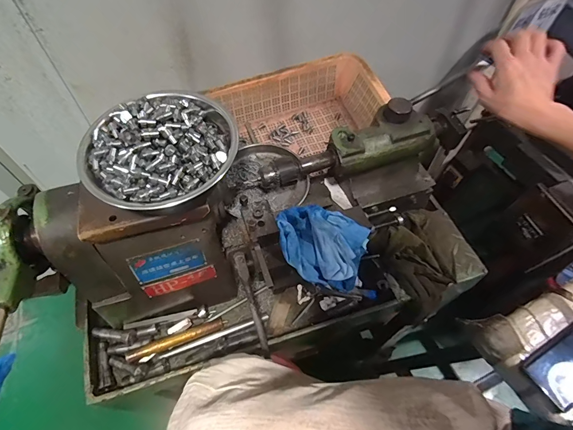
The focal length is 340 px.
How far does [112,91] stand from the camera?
729 mm

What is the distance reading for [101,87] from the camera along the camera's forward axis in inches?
28.14

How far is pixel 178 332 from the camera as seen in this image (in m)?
0.573

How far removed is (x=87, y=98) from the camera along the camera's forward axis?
2.360ft

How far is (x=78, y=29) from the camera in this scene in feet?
2.010

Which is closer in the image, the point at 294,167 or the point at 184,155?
the point at 184,155

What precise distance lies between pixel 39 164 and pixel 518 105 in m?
0.976

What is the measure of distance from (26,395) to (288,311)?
1.095m

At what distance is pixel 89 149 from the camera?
0.360 m

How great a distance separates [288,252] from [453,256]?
0.343 meters

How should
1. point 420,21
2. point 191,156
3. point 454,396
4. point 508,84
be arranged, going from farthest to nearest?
point 420,21
point 508,84
point 454,396
point 191,156

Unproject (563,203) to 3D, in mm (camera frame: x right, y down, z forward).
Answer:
(528, -22, 717)

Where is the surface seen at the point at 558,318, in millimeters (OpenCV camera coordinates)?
(446, 171, 615)

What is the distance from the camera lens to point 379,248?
0.624 metres

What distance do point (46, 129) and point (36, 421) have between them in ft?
3.149

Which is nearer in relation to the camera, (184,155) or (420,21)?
(184,155)

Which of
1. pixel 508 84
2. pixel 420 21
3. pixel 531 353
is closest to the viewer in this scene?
pixel 508 84

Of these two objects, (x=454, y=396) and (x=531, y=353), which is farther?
(x=531, y=353)

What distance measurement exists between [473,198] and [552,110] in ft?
2.632

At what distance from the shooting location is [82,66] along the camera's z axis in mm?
666

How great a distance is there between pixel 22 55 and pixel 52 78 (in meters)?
0.063

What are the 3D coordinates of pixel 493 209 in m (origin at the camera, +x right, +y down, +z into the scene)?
(0.654, -0.019, 1.169)

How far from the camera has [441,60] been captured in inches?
45.95
